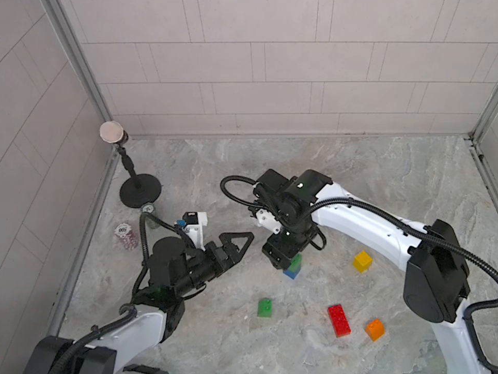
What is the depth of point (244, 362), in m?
0.795
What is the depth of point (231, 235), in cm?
75.8
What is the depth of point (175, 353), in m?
0.804
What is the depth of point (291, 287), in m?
0.899
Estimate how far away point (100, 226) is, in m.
0.997
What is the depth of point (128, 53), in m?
1.023
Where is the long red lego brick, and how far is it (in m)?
(337, 314), 0.842 m
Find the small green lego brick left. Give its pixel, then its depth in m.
(264, 308), 0.846 m
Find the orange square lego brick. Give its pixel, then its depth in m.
(376, 329), 0.822 m
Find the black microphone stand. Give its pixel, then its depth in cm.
(142, 191), 106.0 cm
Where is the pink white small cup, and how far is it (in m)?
(130, 242), 0.934 m
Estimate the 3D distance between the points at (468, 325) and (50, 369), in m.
0.568
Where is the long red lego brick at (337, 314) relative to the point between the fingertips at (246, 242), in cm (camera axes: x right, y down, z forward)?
20.1, 16.1, 0.9
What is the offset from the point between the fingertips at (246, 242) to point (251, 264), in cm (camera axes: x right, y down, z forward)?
0.4, 7.4, 10.4
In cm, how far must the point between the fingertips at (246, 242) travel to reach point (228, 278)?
13.7
